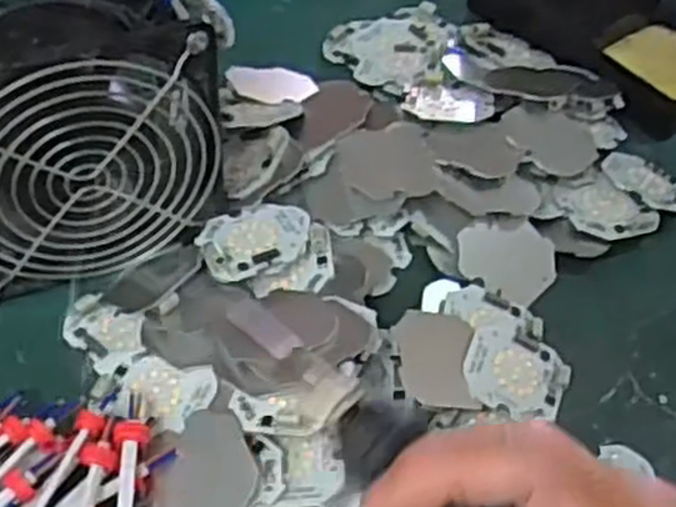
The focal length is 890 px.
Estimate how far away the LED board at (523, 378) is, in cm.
39.1
